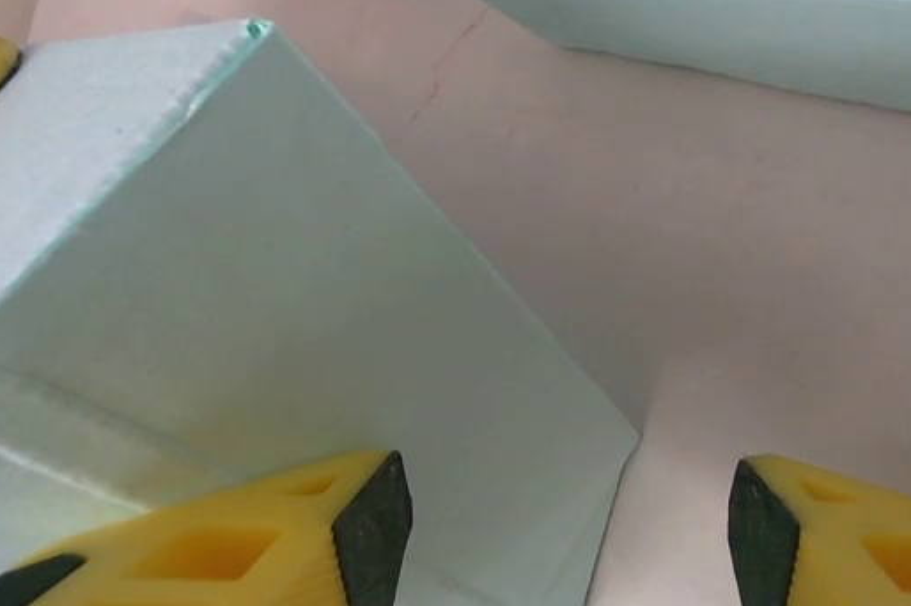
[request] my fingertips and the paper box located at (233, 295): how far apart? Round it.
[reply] 0.05 m.
